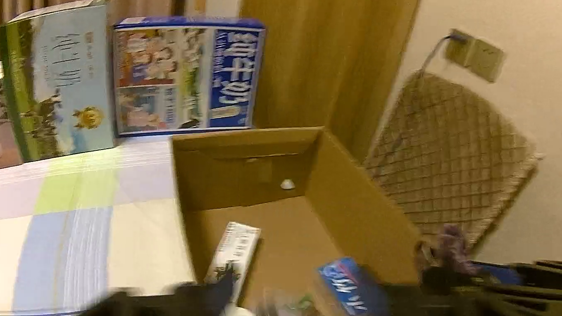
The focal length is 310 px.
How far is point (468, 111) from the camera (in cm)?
62.4
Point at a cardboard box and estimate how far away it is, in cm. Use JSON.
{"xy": [333, 213], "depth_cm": 43.9}
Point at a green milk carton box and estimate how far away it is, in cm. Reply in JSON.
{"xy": [53, 51], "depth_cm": 33.2}
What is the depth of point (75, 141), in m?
0.45
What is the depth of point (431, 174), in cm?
72.7
